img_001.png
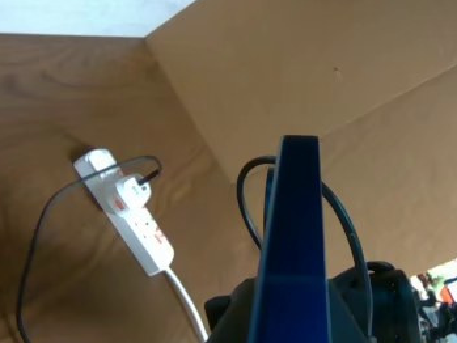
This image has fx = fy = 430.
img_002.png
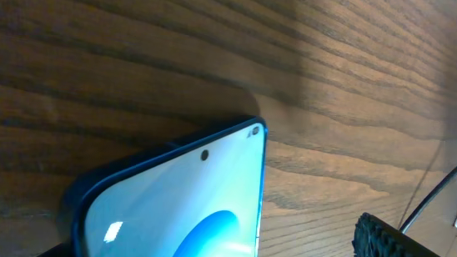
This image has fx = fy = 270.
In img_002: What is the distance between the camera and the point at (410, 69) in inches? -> 6.4 inches
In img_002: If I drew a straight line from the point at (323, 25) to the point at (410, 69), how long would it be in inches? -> 3.4 inches
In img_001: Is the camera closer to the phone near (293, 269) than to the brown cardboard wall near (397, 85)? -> Yep
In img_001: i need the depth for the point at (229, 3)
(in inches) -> 36.6 inches
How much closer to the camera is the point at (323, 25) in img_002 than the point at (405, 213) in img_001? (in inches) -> 32.3 inches
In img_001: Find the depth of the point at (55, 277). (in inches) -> 21.4 inches
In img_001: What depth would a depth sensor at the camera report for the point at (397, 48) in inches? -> 32.7 inches
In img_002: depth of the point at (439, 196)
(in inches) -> 10.3 inches
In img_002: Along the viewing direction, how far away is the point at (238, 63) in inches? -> 4.0 inches
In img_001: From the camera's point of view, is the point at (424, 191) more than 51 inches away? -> Nope
